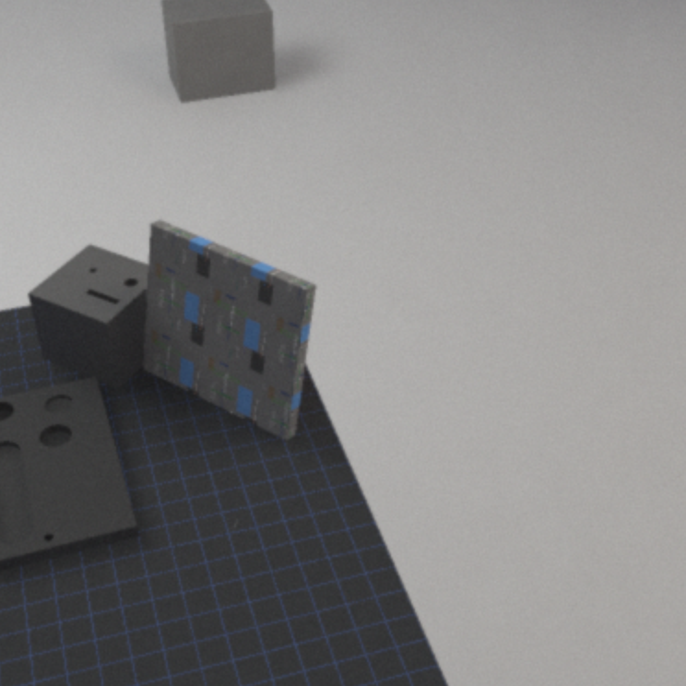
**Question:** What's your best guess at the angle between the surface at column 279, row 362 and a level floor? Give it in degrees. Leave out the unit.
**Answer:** 76

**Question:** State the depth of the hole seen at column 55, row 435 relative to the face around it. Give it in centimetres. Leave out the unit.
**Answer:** 0.7

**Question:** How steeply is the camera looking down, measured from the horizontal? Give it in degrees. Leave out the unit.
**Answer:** 40

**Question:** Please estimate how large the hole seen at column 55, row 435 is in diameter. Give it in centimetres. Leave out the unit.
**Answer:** 2.4

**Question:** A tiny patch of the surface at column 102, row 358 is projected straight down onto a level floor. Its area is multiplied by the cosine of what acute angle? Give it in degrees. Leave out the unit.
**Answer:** 90

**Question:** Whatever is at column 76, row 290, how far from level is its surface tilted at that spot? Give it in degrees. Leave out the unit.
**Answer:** 0

